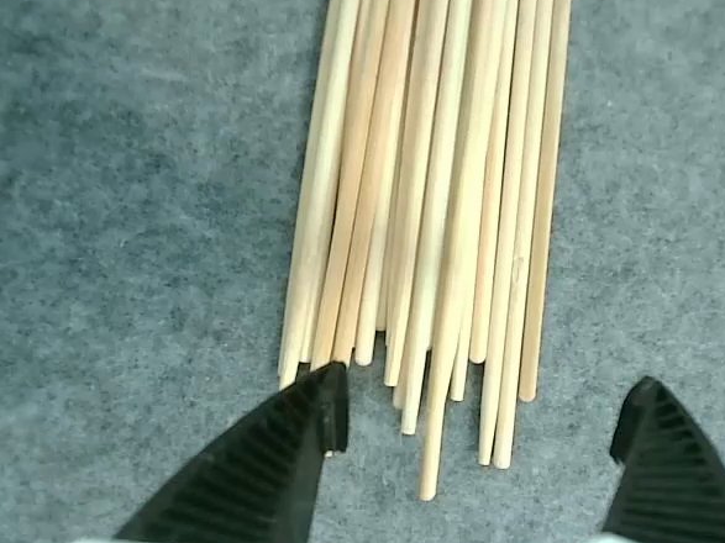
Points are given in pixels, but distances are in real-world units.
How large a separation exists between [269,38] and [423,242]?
0.078 metres

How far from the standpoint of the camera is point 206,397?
174 mm

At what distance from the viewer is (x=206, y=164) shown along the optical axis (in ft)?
0.565

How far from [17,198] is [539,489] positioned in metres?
0.186

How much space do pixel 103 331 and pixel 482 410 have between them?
0.119 m

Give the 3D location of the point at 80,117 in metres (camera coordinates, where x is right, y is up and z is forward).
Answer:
(-0.083, 0.046, 0.171)

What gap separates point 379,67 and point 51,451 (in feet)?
0.496

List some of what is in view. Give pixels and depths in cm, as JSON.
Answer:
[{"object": "chopsticks", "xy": [431, 204], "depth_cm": 16.4}]

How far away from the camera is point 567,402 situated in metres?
0.181

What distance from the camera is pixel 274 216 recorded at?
0.569 ft

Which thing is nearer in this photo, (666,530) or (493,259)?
(666,530)

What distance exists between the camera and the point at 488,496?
18.1 cm

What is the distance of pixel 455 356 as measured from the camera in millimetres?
175

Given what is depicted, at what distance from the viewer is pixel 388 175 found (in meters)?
0.167

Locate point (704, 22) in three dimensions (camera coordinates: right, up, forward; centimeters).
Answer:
(11.5, 8.3, 18.3)

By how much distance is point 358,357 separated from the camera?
0.170 meters

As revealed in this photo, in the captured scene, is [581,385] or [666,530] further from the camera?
[581,385]
